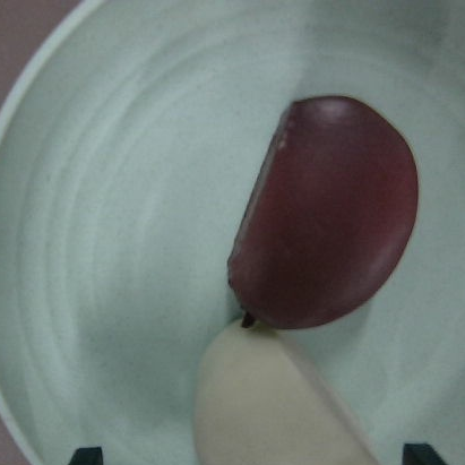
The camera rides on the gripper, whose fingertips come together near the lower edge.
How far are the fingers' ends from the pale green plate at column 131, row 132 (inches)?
4.2
